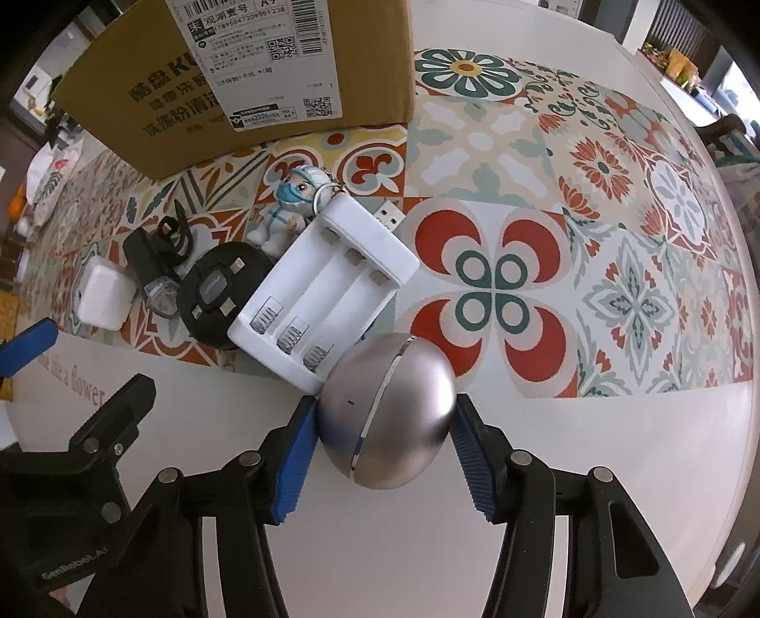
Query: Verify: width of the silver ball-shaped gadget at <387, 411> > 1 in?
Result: yes
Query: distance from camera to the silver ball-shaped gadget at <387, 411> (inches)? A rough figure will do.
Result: It's roughly 4 in from the lens.
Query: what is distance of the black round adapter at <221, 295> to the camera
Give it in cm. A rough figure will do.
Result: Its depth is about 12 cm.
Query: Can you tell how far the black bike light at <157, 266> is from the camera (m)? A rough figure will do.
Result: Its depth is about 0.13 m.
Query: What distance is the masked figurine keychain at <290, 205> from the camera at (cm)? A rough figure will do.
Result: Maybe 13 cm.
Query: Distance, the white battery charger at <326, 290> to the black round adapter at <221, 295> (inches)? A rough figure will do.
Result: About 2 in apart.
